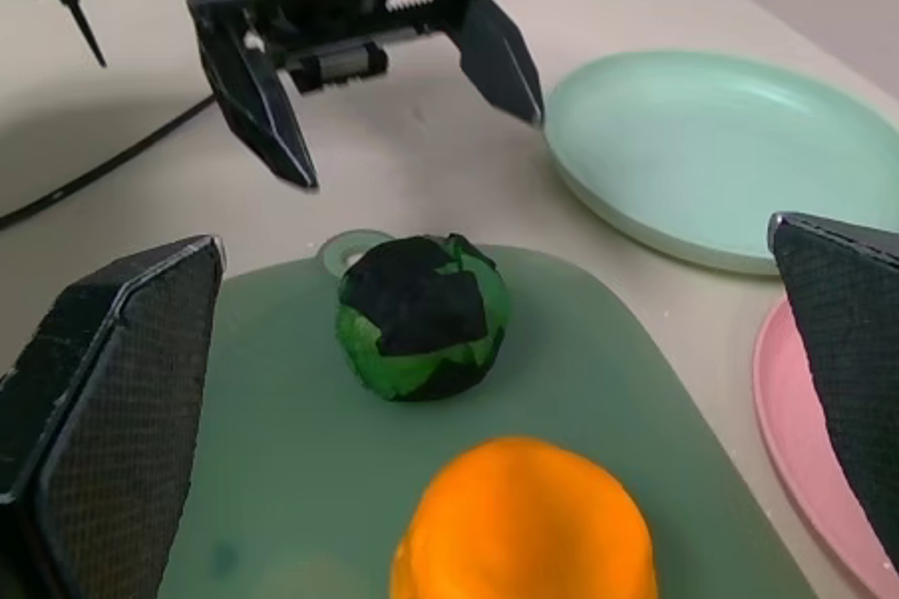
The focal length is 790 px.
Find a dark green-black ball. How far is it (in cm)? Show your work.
Position in the image: (422, 315)
Endpoints: (336, 323), (507, 314)
Size in the image = √((507 - 336)² + (323 - 314)²) = 171 px
Real size ≈ 6.0 cm
Distance from the camera = focal length · real size / size in the image = 790 · 6.0 / 171 = 27.7 cm
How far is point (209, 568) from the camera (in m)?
0.23
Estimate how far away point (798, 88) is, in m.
0.48
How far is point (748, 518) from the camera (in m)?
0.25
